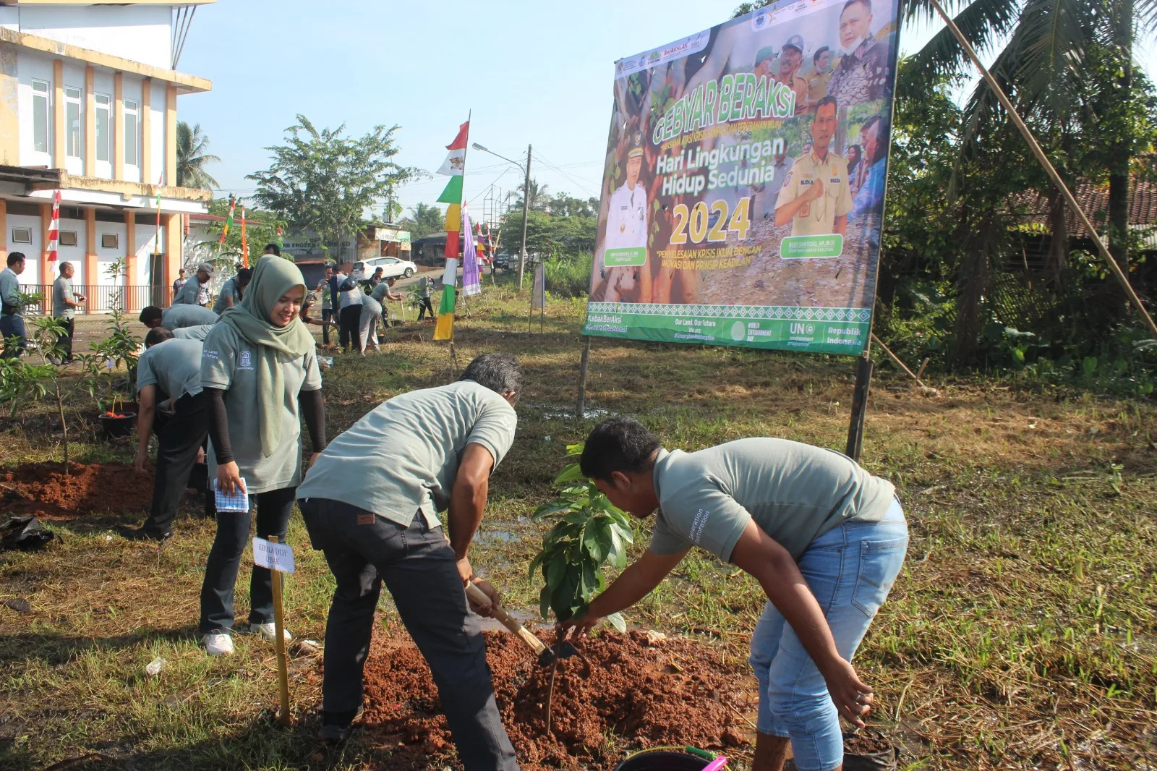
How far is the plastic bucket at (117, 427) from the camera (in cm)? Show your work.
Edges: (99, 417), (136, 416)
True span: about 33.4 cm
Apparent span = sqrt((136 - 99)^2 + (417 - 416)^2) = 37 px
Focal length: about 800 px
Depth = focal length * true span / apparent span = 800 * 33.4 / 37 = 722.2 cm
